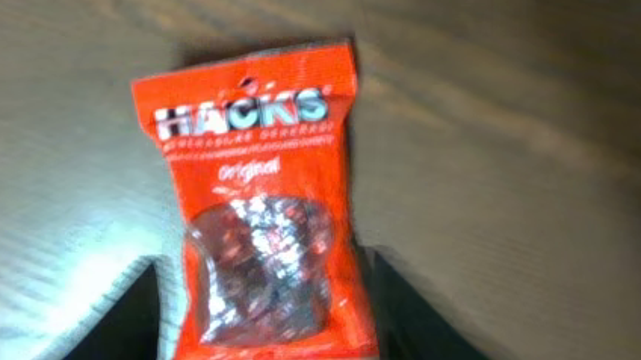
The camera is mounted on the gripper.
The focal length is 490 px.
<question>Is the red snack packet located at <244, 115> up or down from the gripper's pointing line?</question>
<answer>down</answer>
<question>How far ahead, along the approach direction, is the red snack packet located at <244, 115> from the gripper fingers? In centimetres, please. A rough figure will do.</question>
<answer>15 cm</answer>
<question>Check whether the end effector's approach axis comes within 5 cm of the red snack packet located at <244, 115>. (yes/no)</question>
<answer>yes</answer>
